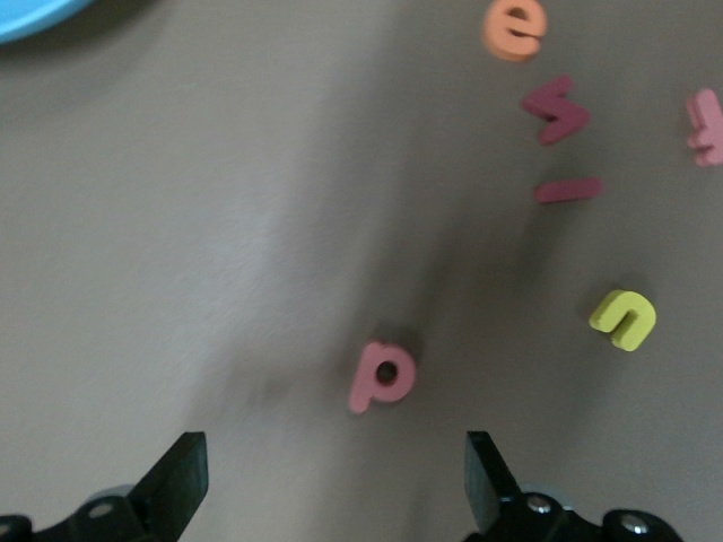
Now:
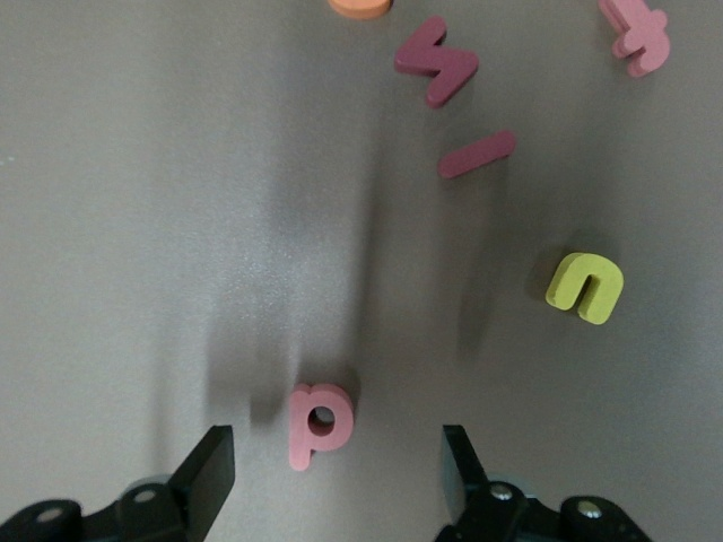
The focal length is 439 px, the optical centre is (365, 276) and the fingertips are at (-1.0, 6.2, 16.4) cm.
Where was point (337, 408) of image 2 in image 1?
[403, 367]
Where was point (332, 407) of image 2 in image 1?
[399, 364]
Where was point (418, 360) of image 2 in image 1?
[475, 345]
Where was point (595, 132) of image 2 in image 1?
[660, 199]
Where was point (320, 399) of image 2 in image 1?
[391, 355]
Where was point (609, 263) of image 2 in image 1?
[648, 304]
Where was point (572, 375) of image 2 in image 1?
[596, 388]
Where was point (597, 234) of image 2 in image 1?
[643, 278]
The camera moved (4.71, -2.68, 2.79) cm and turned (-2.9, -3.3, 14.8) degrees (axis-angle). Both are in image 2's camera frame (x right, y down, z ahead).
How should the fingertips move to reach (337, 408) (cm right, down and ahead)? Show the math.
Same point in image 1: (403, 367)
Lens distortion: small
With the camera's turn undone = (403, 367) rotated by (2.9, 3.3, -14.8) degrees = (447, 329)
Disparity in x = 447 − 337 = 110 px
Pixels from centre = 447 − 365 = 82 px
Depth = (focal length × move right − pixels from centre × move ahead) / disparity = (439 × 4.71 − 82 × 2.79) / 110 = (2067.69 − 228.78) / 110 = 1838.91 / 110 = 16.7 cm
Right of the camera = (x − centre x) × depth / focal length = (337 − 365) × 16.7 / 439 = -1.1 cm
Down from the camera = (y − centre y) × depth / focal length = (408 − 276) × 16.7 / 439 = 5.0 cm
Offset = (right, down, depth) − fingertips = (-1.1, 5.0, 16.7) − (-1.0, 6.2, 16.4) = (-0.1, -1.2, 0.3) cm
Between the fingers? maybe
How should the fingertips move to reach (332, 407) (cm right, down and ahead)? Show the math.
Same point in image 1: (399, 364)
Lens distortion: small
With the camera's turn undone = (399, 364) rotated by (2.9, 3.3, -14.8) degrees = (442, 327)
Disparity in x = 442 − 332 = 110 px
Pixels from centre = 442 − 365 = 77 px
Depth = (focal length × move right − pixels from centre × move ahead) / disparity = (439 × 4.71 − 77 × 2.79) / 110 = (2067.69 − 214.83) / 110 = 1852.86 / 110 = 16.8 cm
Right of the camera = (x − centre x) × depth / focal length = (332 − 365) × 16.8 / 439 = -1.3 cm
Down from the camera = (y − centre y) × depth / focal length = (407 − 276) × 16.8 / 439 = 5.0 cm
Offset = (right, down, depth) − fingertips = (-1.3, 5.0, 16.8) − (-1.0, 6.2, 16.4) = (-0.3, -1.2, 0.4) cm
Between the fingers? maybe
